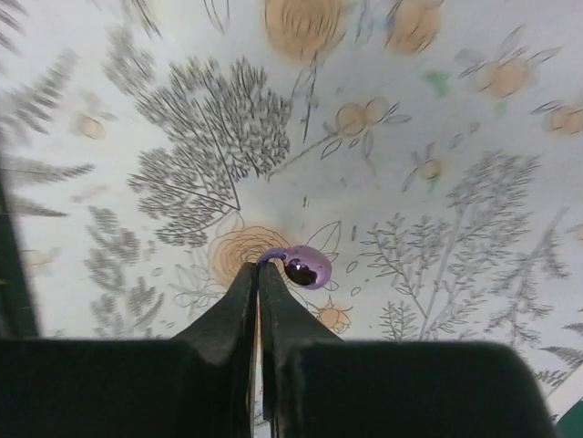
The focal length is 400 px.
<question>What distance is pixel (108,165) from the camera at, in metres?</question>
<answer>0.158 m.</answer>
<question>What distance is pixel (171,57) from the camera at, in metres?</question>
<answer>0.141 m.</answer>
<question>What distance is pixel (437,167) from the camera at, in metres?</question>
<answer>0.172 m.</answer>
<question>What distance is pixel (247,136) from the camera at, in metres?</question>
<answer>0.158 m.</answer>
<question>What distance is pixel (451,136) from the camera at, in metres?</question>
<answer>0.166 m.</answer>
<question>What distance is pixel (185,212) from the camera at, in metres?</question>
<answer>0.171 m.</answer>
